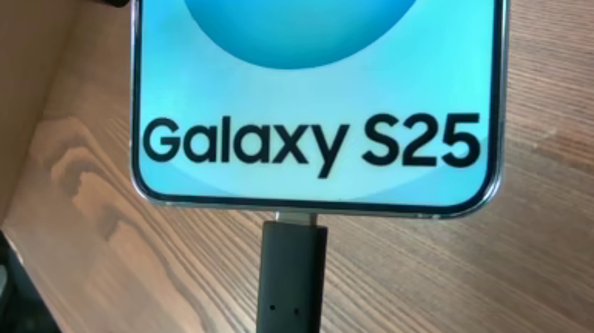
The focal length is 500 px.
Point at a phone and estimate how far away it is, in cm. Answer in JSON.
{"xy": [318, 26], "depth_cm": 8.7}
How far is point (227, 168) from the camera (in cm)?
9.3
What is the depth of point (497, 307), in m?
0.290
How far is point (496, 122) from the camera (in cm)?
8.0
